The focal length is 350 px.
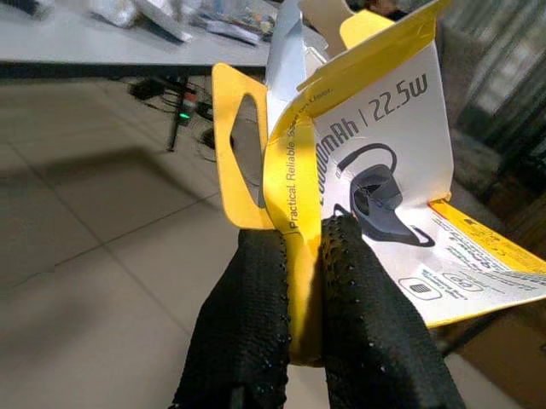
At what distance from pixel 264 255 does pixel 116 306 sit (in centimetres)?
98.8

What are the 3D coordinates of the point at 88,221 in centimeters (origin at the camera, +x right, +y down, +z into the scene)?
(-58.8, 7.4, 109.0)

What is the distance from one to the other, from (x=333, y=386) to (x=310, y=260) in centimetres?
2.7

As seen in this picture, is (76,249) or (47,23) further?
(76,249)

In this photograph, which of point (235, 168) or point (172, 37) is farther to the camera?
point (172, 37)

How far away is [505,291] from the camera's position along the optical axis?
0.112m

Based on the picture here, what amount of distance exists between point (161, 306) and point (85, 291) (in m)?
0.201

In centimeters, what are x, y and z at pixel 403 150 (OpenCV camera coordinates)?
(5.5, -2.0, 14.6)

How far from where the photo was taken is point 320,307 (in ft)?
0.246

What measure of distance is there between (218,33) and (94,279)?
735 millimetres

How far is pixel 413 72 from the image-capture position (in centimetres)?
12.0

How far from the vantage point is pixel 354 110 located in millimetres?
125

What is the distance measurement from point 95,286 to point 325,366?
102.5 cm

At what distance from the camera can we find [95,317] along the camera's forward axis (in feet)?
2.894

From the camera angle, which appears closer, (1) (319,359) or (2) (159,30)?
(1) (319,359)

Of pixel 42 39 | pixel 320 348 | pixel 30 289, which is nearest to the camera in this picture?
pixel 320 348

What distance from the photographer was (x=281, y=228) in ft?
0.284

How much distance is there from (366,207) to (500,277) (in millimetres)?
55

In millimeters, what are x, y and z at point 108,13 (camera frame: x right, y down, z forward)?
(-205, -231, 428)

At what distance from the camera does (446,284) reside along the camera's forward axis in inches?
4.70

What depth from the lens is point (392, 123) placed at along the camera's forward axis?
0.443ft

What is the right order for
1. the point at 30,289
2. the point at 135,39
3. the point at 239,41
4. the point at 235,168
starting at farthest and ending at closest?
the point at 30,289
the point at 239,41
the point at 135,39
the point at 235,168

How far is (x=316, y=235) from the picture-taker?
8.6 cm
